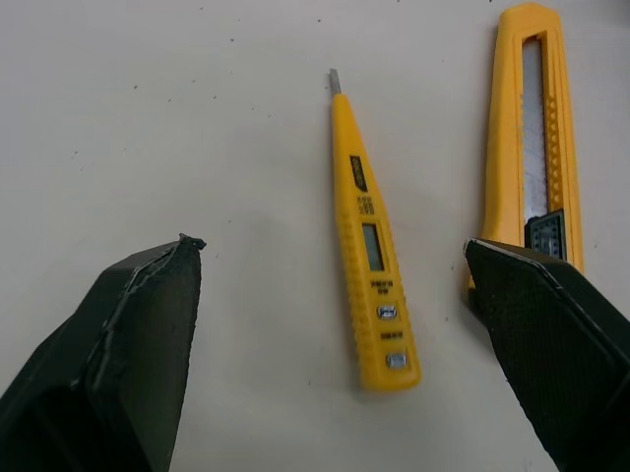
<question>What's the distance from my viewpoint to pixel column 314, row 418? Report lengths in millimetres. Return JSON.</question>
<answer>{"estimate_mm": 116}</answer>
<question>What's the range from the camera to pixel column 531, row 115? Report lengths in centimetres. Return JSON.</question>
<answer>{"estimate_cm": 15.7}</answer>
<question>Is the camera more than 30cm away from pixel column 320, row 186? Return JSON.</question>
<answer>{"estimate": false}</answer>
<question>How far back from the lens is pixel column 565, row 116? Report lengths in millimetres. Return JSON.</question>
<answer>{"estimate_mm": 153}</answer>
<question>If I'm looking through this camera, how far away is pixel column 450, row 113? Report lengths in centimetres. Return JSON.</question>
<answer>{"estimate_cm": 15.6}</answer>
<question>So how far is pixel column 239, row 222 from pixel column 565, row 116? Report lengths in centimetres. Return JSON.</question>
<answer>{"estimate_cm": 13.6}</answer>
